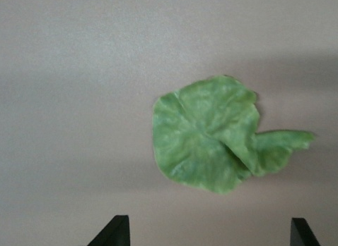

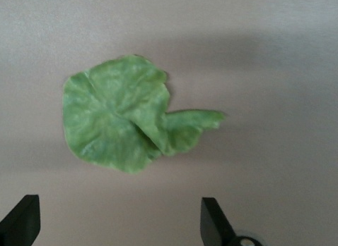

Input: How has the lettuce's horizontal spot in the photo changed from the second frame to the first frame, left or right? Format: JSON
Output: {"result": "right"}
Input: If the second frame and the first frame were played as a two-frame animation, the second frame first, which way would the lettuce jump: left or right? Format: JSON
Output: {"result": "right"}
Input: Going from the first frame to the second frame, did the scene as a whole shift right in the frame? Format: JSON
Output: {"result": "no"}
